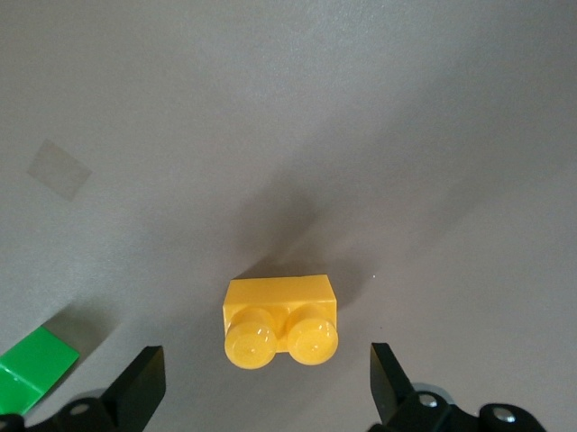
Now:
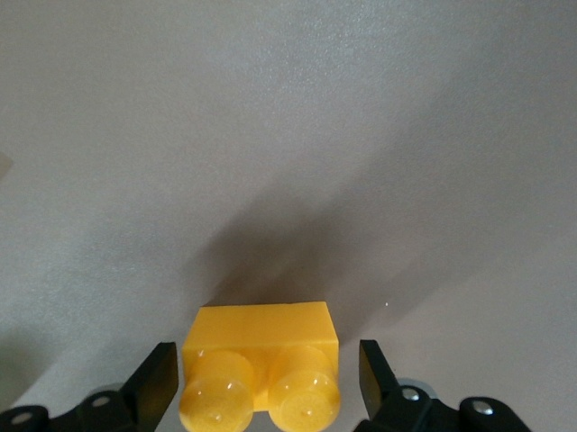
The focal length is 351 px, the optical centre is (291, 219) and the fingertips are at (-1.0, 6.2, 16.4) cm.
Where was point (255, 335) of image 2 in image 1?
[275, 297]
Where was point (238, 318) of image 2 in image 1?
[261, 286]
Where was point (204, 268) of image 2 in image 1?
[233, 249]
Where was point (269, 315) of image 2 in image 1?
[284, 284]
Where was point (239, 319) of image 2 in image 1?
[262, 287]
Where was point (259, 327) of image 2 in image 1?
[277, 292]
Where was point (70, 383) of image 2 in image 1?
[132, 339]
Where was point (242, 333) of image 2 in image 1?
[266, 296]
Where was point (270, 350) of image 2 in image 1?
[286, 307]
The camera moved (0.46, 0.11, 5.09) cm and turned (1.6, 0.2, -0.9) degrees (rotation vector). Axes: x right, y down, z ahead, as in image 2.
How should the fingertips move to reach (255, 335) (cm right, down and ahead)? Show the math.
Match in image 1: (275, 297)
Lens distortion: small
Corrected for the turn = (275, 297) rotated by (-1.6, -0.2, 0.9) degrees = (272, 307)
Shift in y = 307 - 335 = -28 px
Pixels from centre = 307 - 219 = 88 px
Depth = (focal length * move down - pixels from centre * move ahead) / shift = (351 * 0.11 - 88 * 5.09) / (-28) = (38.61 - 447.92) / (-28) = -409.31 / (-28) = 14.6 cm
Right of the camera = (x - centre x) * depth / focal length = (255 - 291) * 14.6 / 351 = -1.5 cm
Down from the camera = (y - centre y) * depth / focal length = (335 - 219) * 14.6 / 351 = 4.8 cm
From the fingertips = (right, down, depth) - fingertips = (-1.5, 4.8, 14.6) - (-1.0, 6.2, 16.4) = (-0.5, -1.4, -1.8) cm
Is that point where the fingertips would close? maybe
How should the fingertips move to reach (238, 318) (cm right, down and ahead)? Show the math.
Match in image 1: (261, 286)
Lens distortion: small
Corrected for the turn = (261, 286) rotated by (-1.6, -0.2, 0.9) degrees = (258, 296)
Shift in y = 296 - 318 = -22 px
Pixels from centre = 296 - 219 = 77 px
Depth = (focal length * move down - pixels from centre * move ahead) / shift = (351 * 0.11 - 77 * 5.09) / (-22) = (38.61 - 391.93) / (-22) = -353.32 / (-22) = 16.1 cm
Right of the camera = (x - centre x) * depth / focal length = (238 - 291) * 16.1 / 351 = -2.4 cm
Down from the camera = (y - centre y) * depth / focal length = (318 - 219) * 16.1 / 351 = 4.5 cm
From the fingertips = (right, down, depth) - fingertips = (-2.4, 4.5, 16.1) - (-1.0, 6.2, 16.4) = (-1.4, -1.7, -0.3) cm
Is that point where the fingertips would close? maybe
